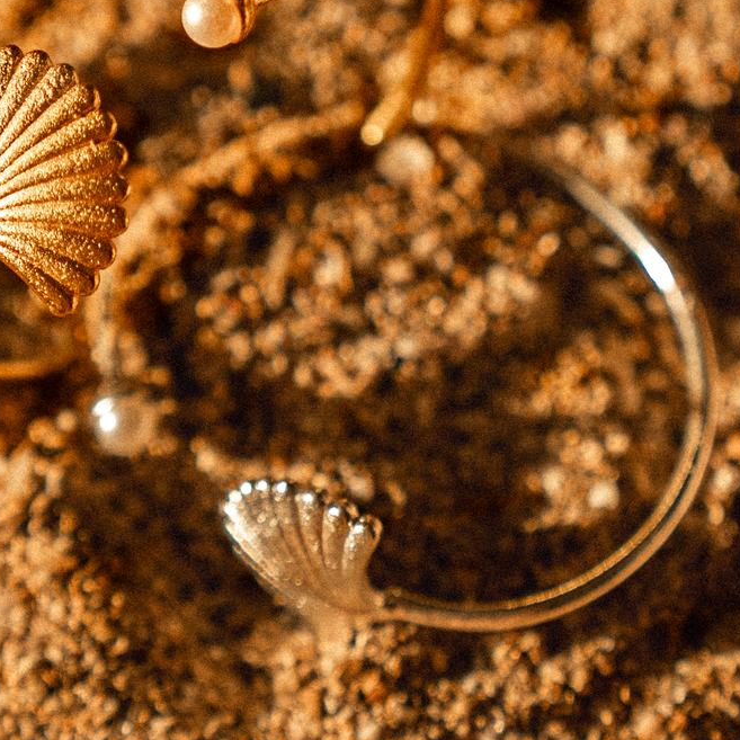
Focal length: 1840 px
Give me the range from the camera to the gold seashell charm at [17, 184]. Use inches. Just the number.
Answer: 2.7
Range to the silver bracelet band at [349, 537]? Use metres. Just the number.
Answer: 0.068
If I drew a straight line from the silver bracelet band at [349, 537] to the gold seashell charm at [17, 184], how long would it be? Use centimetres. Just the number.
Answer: 1.8
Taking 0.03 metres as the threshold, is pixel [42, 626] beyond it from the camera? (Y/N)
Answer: Y
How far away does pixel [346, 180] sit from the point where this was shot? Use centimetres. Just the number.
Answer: 8.0
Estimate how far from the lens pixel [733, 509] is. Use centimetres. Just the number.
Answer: 7.5
